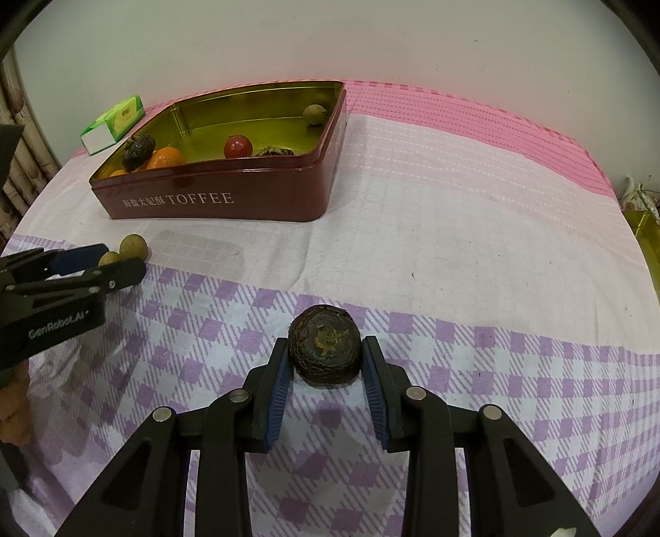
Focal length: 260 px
Input: Could you estimate how far the point at (435, 236) is from the camera (cm)?
Output: 16.7 centimetres
Input: camera-to-point at (356, 367) minus camera-to-point at (191, 437) (cm)?
Output: 4.9 centimetres
Input: What is the distance between the camera and the point at (507, 208) (cm)?
Output: 18.5 centimetres
Input: At what distance from the camera does the point at (520, 387) appear (cm)?
Output: 10.7 centimetres
Input: Given the point at (186, 243) and the point at (332, 90), return the one farther from the camera.
Output: The point at (332, 90)
Input: Please give distance of the point at (186, 243) from the point at (520, 387). (in cm)
Output: 23.8 centimetres
